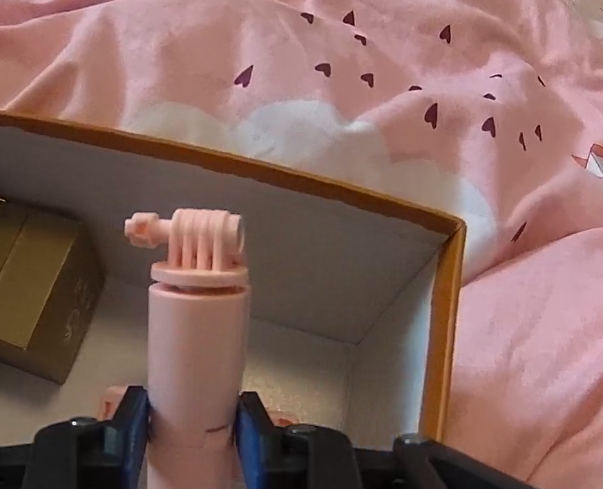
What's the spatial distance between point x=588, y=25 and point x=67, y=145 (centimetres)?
approximately 55.3 cm
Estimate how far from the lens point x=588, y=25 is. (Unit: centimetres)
approximately 47.6 cm
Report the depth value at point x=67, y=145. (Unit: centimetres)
approximately 16.9 cm
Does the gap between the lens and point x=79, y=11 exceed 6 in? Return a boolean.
true
